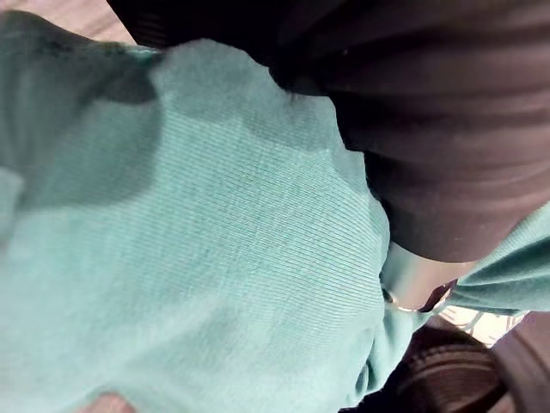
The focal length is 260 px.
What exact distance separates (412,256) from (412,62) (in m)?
0.054

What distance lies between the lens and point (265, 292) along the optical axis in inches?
2.42

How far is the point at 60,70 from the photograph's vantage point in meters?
0.051

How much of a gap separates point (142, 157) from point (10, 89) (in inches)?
1.19

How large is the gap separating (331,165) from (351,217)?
13 mm

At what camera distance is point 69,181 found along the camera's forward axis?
0.156 feet

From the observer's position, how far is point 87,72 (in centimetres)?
5.1

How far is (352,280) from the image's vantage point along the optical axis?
0.066 metres

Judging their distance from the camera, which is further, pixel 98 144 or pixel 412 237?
pixel 412 237

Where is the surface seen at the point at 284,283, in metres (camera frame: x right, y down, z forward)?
(0.001, 0.016, 0.062)

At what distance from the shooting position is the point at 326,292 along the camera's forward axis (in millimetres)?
65

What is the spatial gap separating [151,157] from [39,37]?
0.042 meters

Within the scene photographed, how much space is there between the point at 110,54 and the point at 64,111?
16 mm

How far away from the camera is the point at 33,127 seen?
0.160 ft

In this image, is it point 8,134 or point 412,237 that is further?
point 412,237

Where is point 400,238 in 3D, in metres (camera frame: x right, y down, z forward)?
(0.034, 0.007, 0.075)

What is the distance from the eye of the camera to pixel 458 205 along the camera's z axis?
0.176 feet

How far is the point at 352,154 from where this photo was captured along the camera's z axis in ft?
0.198

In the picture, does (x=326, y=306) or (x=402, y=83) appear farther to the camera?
(x=326, y=306)

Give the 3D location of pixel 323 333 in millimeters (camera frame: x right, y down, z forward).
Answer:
(11, 31, 69)

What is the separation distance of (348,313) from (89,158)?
0.068 metres
